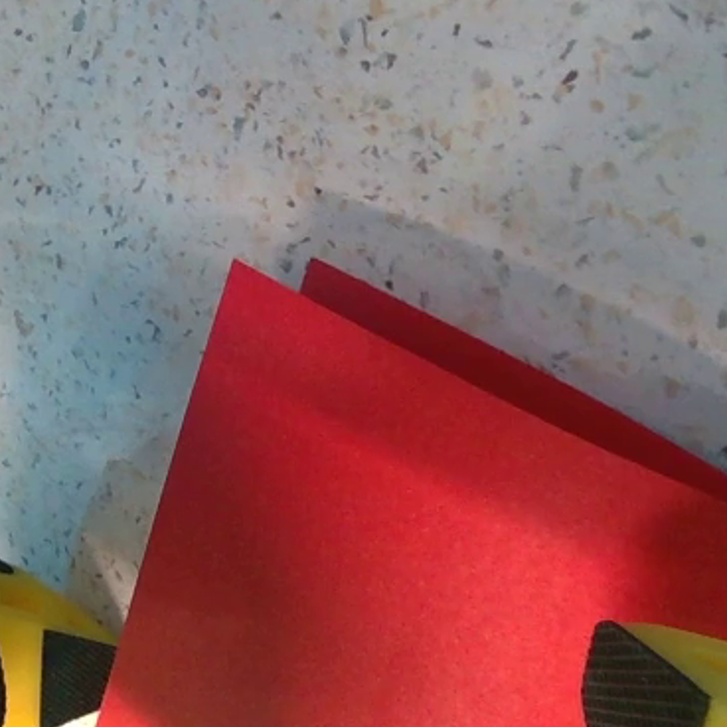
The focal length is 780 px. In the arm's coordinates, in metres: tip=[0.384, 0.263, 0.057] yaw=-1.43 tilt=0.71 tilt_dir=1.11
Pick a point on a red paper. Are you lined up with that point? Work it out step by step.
Red paper: pixel (390, 556)
Going straight down, the gripper lands at: (429, 575)
Gap right in the image ~ -0.007 m
Gap up in the image ~ 0.002 m
Image right, in the arm's axes = (cos(yaw), sin(yaw)) = (cos(-1.43), sin(-1.43)) = (0.140, -0.990)
Image up, in the arm's axes = (-sin(yaw), cos(yaw)) = (0.990, 0.140)
Move = gap right * image right + gap up * image up = -0.007 * (0.140, -0.990) + 0.002 * (0.990, 0.140) = (0.001, 0.007) m
Goal = tip + move = (0.384, 0.263) + (0.001, 0.007) = (0.385, 0.270) m
Distance to move = sqrt(0.001**2 + 0.007**2) = 0.007 m
Lined up (within 0.02 m)? 0.007 < 0.02, so yes
